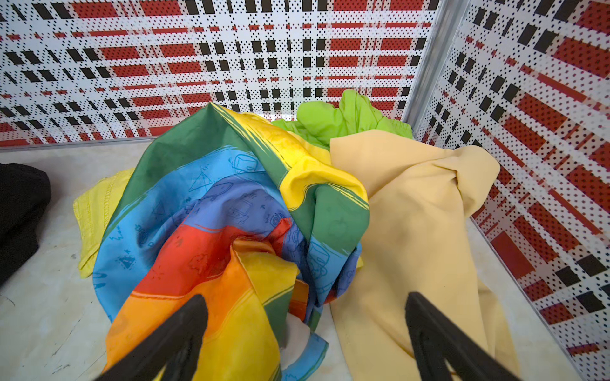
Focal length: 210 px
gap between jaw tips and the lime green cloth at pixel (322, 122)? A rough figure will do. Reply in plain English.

Looks like 0.38 metres.

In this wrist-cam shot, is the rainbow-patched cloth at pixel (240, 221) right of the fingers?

No

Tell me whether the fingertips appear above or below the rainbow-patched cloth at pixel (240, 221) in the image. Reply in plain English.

In the image, the fingertips are below the rainbow-patched cloth at pixel (240, 221).

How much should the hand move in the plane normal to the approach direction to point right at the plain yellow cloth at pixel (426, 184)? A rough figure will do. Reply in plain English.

The alignment correction needed for the plain yellow cloth at pixel (426, 184) in gripper coordinates is 0.15 metres to the right and 0.03 metres down.

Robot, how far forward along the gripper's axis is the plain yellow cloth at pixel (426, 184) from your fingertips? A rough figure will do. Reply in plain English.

0.17 metres more.

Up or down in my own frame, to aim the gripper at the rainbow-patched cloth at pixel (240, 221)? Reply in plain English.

In the gripper's own frame, the vertical direction toward the rainbow-patched cloth at pixel (240, 221) is down.

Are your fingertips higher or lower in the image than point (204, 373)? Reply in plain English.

In the image, the fingertips appear higher than point (204, 373).

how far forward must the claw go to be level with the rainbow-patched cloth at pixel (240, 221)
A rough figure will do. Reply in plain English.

Something like 0.11 metres.

